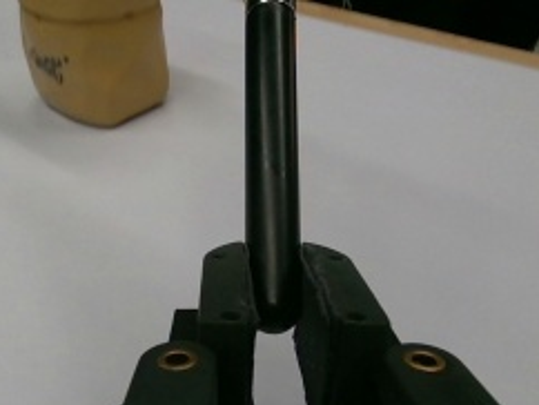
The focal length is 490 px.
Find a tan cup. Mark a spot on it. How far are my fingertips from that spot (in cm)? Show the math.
Where the fingertips would meet: at (268, 295), depth ≈ 11.2 cm
Tan cup: at (92, 38), depth ≈ 24.0 cm
Forward = object depth − fingertip depth = 24.0 − 11.2 = 12.8 cm
Right of the fingertips ≈ -7.8 cm
Down from the fingertips ≈ -12.0 cm
Straight-line distance = √(forward² + right² + down²) = √(12.8² + (-7.8)² + (-12.0)²) = 19.2 cm
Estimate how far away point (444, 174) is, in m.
0.239
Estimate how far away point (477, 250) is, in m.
0.200
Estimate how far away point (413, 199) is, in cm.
22.6
